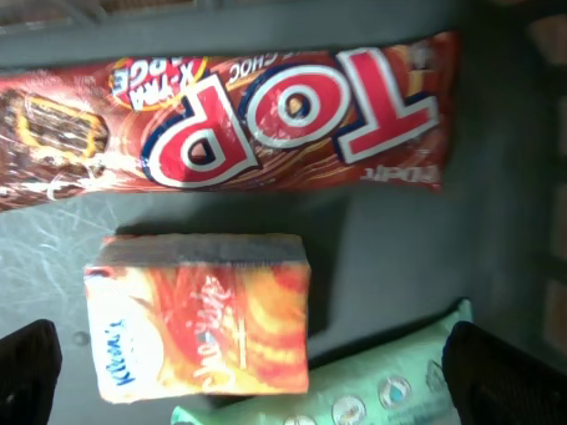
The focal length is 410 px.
How far into the scene is the pale green bag @ <383, 386>, counting from the camera, in inches? Format: JSON
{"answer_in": 6.0}

Tell me how wide the orange packet @ <197, 296> is. Report lengths in inches. Format: JSON
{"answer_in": 2.7}

